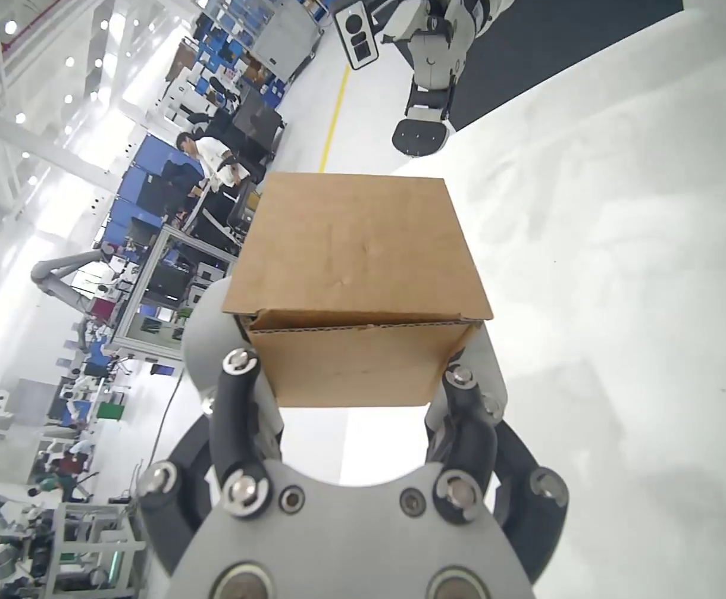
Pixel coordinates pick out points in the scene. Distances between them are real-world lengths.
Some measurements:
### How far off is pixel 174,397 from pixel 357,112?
Close to 385.9 centimeters.

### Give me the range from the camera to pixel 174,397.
Estimated at 339.9 centimeters.

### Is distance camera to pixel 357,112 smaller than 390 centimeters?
Yes

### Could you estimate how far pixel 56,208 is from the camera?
It's roughly 437.0 centimeters from the lens.

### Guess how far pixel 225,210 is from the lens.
Approximately 301.8 centimeters.

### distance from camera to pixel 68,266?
It's about 240.7 centimeters away.

